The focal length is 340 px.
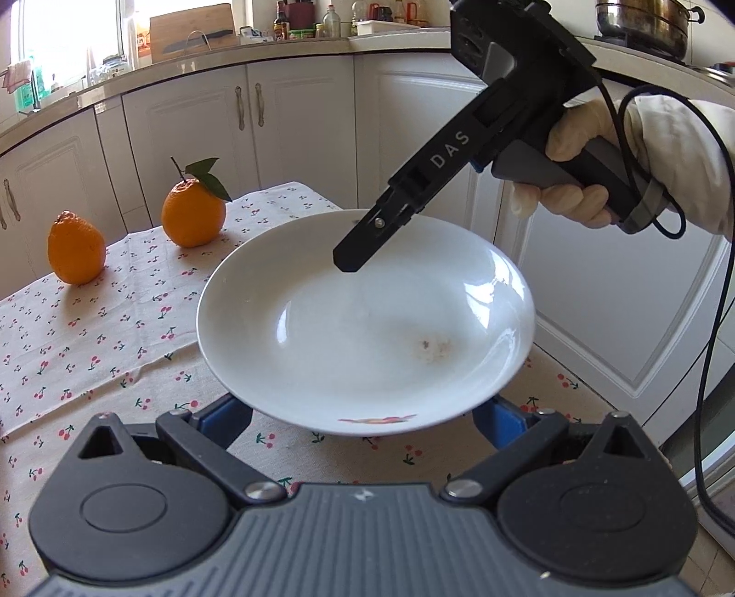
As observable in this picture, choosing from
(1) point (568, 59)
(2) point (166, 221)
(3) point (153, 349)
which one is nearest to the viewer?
(1) point (568, 59)

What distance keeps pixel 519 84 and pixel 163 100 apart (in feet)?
3.251

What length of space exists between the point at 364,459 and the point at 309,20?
1.593 m

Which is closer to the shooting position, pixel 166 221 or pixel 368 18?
pixel 166 221

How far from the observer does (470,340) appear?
0.578 ft

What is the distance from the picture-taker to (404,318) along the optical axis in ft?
0.634

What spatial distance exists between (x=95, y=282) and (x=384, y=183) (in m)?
0.993

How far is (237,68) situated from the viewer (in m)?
0.779

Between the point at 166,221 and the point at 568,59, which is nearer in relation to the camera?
the point at 568,59

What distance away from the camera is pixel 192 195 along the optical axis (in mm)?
337

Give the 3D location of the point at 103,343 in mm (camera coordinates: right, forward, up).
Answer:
(-243, 251, -32)

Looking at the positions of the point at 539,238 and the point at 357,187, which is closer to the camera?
the point at 539,238

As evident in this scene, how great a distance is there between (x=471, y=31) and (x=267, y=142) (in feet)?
3.260

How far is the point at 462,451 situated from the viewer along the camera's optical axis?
0.183 metres

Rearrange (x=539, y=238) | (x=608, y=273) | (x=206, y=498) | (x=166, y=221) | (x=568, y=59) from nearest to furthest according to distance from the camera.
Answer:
(x=206, y=498)
(x=568, y=59)
(x=166, y=221)
(x=608, y=273)
(x=539, y=238)

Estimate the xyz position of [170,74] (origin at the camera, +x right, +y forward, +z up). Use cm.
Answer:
(-52.6, 65.5, 63.9)

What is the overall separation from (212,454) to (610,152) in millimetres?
243

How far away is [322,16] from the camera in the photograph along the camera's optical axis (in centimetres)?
102.5

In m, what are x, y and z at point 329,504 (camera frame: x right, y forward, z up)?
(-0.006, 0.053, -0.034)

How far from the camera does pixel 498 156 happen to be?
0.567 ft

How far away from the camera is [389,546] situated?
4.3cm

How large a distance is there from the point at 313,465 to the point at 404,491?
0.457ft

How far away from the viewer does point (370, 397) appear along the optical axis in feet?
0.515
